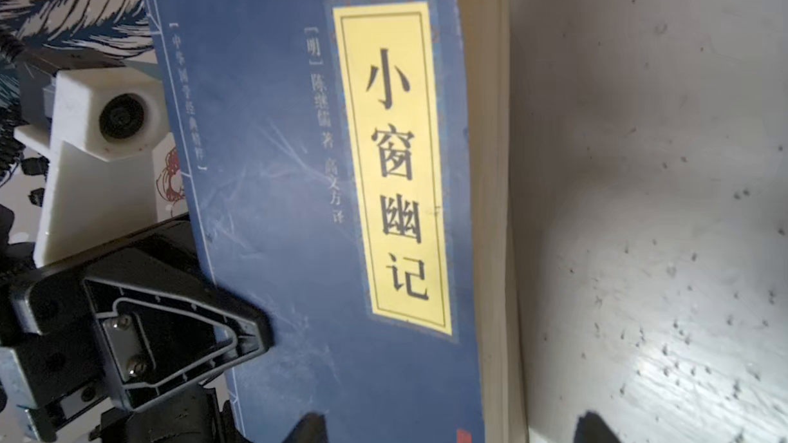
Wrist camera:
Prompt: Name the smaller of the two real objects: the yellow label or the book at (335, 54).
Response: The yellow label

Prompt: the move from the book at (335, 54) to the yellow label at (382, 33) in camera left/right, up/down, forward/back? Measure in meters.
Response: Right: 0.015 metres, up: 0.003 metres and back: 0.009 metres

